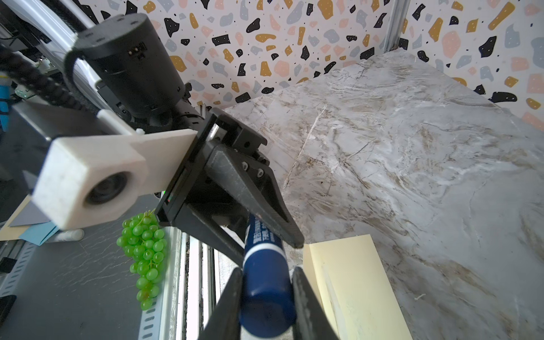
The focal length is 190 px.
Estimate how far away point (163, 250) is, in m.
0.392
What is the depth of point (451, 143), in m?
0.417
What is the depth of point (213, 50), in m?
0.614
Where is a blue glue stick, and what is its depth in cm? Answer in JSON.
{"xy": [272, 291], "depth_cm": 7.6}
